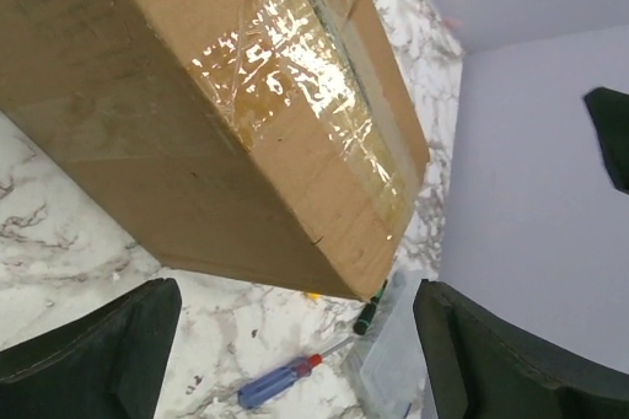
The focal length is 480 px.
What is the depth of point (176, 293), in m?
0.151
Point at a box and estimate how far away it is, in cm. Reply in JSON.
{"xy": [205, 73], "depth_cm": 18.9}
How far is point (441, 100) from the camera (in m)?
0.865
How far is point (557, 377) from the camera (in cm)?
7.2
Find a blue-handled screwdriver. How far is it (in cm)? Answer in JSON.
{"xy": [277, 381], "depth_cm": 51.3}
